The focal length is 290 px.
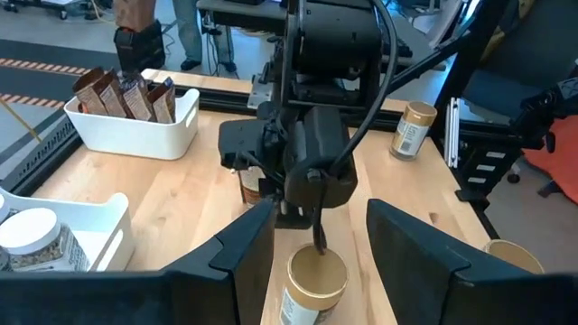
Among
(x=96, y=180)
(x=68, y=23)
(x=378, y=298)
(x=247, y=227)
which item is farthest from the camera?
(x=68, y=23)

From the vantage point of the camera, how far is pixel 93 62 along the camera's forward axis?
8.649 feet

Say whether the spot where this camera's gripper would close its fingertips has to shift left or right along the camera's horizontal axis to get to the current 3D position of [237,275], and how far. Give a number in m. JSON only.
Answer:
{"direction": "left", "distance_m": 0.022}

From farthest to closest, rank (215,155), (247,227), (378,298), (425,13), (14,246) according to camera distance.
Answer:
(425,13) → (215,155) → (378,298) → (14,246) → (247,227)

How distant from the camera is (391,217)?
0.285 ft

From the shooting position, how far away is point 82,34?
10.156 ft

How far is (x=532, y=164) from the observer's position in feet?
6.890

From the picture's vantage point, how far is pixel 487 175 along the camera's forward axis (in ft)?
2.462

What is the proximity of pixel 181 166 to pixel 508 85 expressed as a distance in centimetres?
217.7

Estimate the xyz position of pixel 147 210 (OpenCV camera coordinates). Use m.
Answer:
(-0.215, 0.068, 0.437)

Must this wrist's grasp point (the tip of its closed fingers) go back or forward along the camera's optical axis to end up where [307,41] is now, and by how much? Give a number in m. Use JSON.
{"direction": "forward", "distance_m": 0.108}

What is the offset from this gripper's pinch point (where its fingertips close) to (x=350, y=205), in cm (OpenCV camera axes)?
(9.1, 4.9, 38.7)

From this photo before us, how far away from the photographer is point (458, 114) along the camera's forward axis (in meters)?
0.634

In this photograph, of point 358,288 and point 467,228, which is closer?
point 358,288

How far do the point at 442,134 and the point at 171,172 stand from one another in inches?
23.36

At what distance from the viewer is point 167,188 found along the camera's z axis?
47.7 centimetres

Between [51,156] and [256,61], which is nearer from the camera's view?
[51,156]

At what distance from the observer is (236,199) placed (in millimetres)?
476

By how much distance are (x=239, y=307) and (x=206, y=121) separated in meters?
0.612

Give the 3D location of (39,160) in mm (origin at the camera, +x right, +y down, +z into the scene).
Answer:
(-402, -8, 462)

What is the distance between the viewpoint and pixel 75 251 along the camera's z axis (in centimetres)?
31.0

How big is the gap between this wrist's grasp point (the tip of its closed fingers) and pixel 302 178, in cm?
11.1

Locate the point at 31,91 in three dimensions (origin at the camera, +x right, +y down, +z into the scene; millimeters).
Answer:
(-1946, -551, 2165)

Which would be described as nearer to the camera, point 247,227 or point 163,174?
point 247,227

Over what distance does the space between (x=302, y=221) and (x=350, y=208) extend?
0.194 m

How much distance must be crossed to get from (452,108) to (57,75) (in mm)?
2958

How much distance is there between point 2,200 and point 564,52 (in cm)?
242.3
